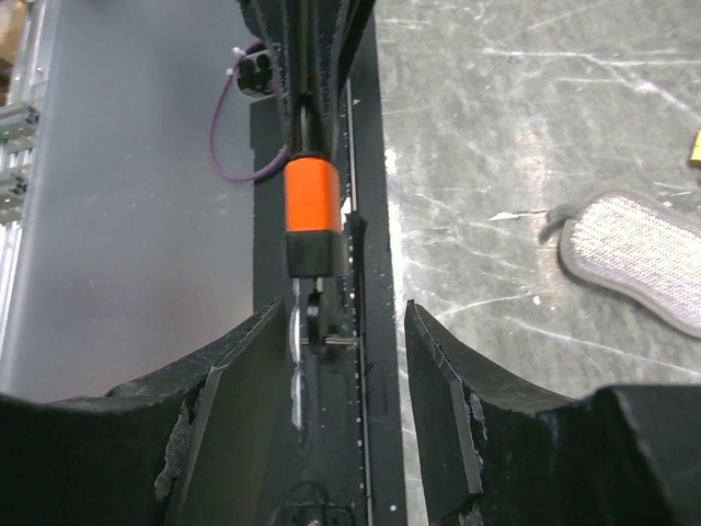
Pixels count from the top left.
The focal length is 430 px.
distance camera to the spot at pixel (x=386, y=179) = 47.1 cm
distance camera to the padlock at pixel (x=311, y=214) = 14.8 cm
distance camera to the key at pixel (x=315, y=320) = 15.6 cm
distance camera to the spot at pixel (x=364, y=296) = 44.8 cm
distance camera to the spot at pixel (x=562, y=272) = 39.3 cm
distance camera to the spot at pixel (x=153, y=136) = 58.5 cm
